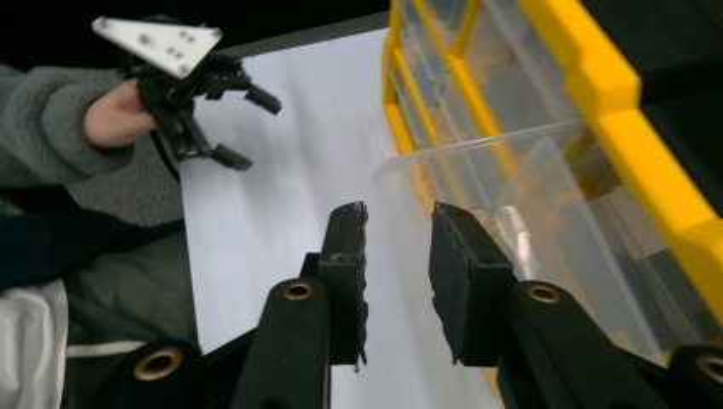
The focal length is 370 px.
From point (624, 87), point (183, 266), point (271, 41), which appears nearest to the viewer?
point (624, 87)

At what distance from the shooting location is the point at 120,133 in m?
0.38

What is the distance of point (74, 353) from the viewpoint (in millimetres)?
427

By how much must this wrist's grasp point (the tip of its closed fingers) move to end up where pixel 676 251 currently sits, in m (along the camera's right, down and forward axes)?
(0.107, 0.008, 0.022)

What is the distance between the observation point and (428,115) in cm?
37.6

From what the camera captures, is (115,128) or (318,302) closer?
(318,302)

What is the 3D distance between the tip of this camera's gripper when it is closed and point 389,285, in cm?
32.6

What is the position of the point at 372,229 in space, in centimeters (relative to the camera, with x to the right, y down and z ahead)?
(1.5, 2.9, 45.6)

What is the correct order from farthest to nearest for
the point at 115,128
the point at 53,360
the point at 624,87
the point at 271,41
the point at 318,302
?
the point at 271,41 → the point at 53,360 → the point at 115,128 → the point at 624,87 → the point at 318,302

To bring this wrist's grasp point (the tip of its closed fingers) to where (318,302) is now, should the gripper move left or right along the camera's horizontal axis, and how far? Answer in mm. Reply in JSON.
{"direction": "left", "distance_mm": 17}

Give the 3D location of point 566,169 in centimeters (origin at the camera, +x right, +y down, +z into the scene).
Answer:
(8.9, -1.6, 15.8)

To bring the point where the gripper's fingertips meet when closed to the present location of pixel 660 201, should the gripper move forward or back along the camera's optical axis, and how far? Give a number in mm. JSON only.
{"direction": "forward", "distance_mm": 25}

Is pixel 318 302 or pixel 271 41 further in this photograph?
pixel 271 41

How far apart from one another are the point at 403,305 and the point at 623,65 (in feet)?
1.05

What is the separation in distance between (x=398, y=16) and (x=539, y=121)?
24.7 cm

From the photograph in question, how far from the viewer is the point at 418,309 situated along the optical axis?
414mm

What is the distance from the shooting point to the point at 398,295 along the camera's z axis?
421mm

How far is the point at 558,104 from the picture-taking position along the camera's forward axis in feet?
0.59

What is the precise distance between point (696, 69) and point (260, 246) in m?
0.41

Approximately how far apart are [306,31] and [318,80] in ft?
3.07

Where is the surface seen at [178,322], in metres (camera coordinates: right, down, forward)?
(-0.255, 0.164, 0.516)

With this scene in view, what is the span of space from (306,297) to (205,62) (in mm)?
380

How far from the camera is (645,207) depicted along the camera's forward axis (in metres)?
0.14

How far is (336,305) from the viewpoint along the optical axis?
7.7 centimetres

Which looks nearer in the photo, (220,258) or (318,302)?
(318,302)

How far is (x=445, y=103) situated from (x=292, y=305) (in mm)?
270

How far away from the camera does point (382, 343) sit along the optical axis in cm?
40.0
